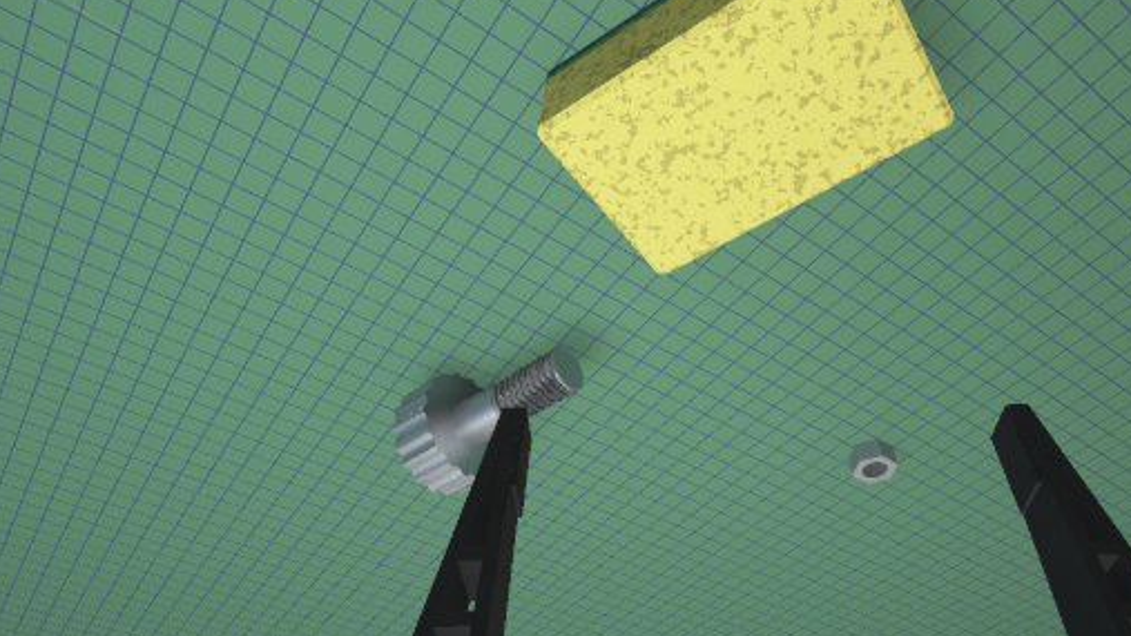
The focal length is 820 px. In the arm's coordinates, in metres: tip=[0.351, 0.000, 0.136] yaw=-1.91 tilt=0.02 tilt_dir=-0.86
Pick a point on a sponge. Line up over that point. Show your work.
Sponge: pixel (746, 88)
Where the gripper would land: (710, 85)
Gap right in the image ~ 0.010 m
Gap up in the image ~ -0.002 m
Image right, in the arm's axes = (cos(yaw), sin(yaw)) = (cos(-1.91), sin(-1.91)) = (-0.333, -0.943)
Image up, in the arm's axes = (-sin(yaw), cos(yaw)) = (0.943, -0.333)
Move = gap right * image right + gap up * image up = 0.010 * (-0.333, -0.943) + (-0.002) * (0.943, -0.333) = (-0.005, -0.009) m
Target = tip + move = (0.351, 0.000) + (-0.005, -0.009) = (0.346, -0.009) m
Distance to move = sqrt((-0.005)**2 + (-0.009)**2) = 0.010 m
Lined up to begin with (within 0.02 m)? 0.010 < 0.02, so yes
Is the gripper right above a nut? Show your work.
Nut: pixel (873, 460)
Where the gripper would land: (710, 85)
Gap right in the image ~ 0.090 m
Gap up in the image ~ -0.208 m
Image right, in the arm's axes = (cos(yaw), sin(yaw)) = (cos(-1.91), sin(-1.91)) = (-0.333, -0.943)
Image up, in the arm's axes = (-sin(yaw), cos(yaw)) = (0.943, -0.333)
Move = gap right * image right + gap up * image up = 0.090 * (-0.333, -0.943) + (-0.208) * (0.943, -0.333) = (-0.226, -0.016) m
Target = tip + move = (0.351, 0.000) + (-0.226, -0.016) = (0.125, -0.016) m
Distance to move = sqrt((-0.226)**2 + (-0.016)**2) = 0.227 m
Lined up (within 0.02 m)? 0.227 >= 0.02, so no
